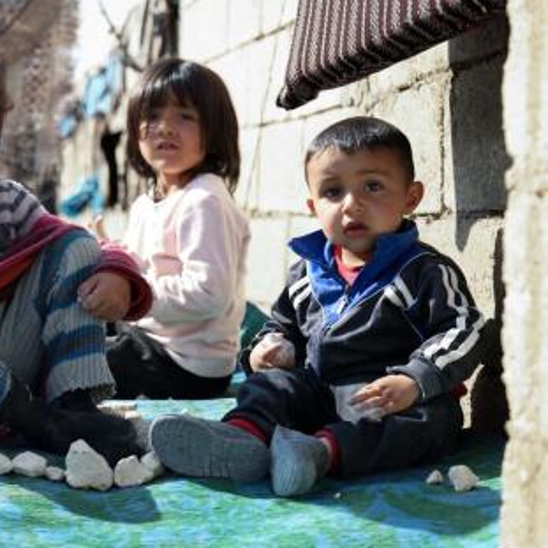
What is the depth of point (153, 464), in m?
2.320
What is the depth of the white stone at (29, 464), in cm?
227.7
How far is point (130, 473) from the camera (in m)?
2.261
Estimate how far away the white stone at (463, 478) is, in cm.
223.6
